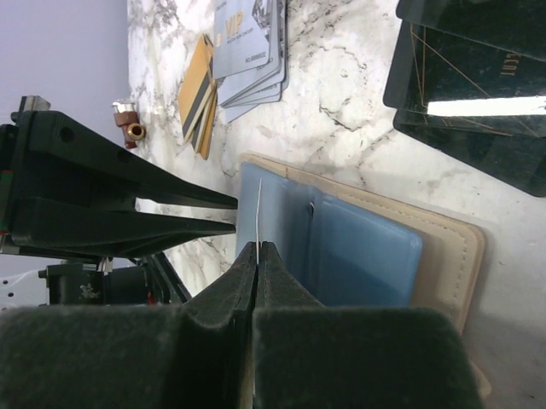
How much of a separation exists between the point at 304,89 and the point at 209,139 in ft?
0.444

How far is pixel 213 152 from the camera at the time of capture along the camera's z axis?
27.7 cm

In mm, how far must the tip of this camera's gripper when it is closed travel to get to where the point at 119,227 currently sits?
87

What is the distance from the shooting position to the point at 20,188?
15.5 centimetres

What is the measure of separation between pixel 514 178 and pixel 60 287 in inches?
20.12

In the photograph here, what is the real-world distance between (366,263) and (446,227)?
30mm

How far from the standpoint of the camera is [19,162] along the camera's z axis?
0.505ft

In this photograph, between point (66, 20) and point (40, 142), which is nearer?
point (40, 142)

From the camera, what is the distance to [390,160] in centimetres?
12.3

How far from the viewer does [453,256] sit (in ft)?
0.324

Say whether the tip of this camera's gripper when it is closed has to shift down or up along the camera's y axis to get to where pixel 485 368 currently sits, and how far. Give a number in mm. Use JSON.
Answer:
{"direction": "down", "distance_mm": 28}

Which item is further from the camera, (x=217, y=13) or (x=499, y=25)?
(x=217, y=13)

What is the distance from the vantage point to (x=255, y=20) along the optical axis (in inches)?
7.51

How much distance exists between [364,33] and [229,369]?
5.03 inches

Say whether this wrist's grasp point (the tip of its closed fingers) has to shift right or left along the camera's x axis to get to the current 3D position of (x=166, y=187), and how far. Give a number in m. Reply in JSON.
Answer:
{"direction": "left", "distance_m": 0.060}

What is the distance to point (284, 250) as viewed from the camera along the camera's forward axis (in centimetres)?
16.4

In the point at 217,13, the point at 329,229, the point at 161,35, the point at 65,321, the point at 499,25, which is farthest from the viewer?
the point at 161,35

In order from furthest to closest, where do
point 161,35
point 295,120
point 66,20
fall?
1. point 66,20
2. point 161,35
3. point 295,120

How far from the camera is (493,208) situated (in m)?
0.093

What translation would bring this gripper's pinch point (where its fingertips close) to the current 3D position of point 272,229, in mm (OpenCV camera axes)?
(5, -8, 25)

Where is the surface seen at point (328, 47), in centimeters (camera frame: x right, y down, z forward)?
(2.4, -7.1, 14.8)

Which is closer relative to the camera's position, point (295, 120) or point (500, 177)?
point (500, 177)

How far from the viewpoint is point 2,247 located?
152mm

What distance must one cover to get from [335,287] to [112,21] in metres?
0.742

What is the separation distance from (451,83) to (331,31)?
0.070 m

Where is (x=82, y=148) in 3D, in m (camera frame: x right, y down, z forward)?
(-0.099, -0.030, 0.170)

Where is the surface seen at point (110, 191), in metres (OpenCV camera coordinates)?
(-0.101, -0.009, 0.205)
